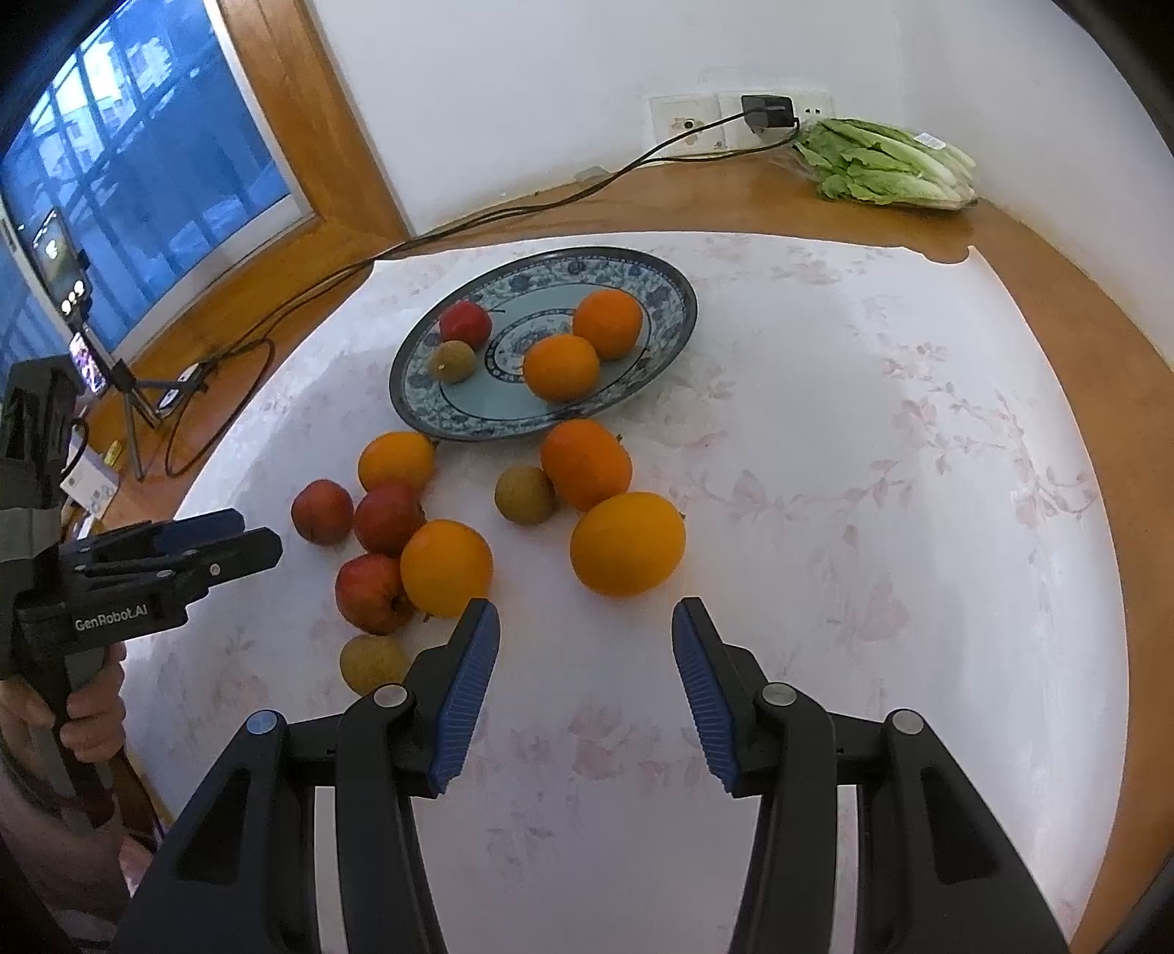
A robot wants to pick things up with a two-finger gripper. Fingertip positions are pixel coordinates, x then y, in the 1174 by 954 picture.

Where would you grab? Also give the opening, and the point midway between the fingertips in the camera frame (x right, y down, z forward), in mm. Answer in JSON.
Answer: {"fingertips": [[560, 604], [699, 513]], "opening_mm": 59, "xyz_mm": [15, 23, 157]}

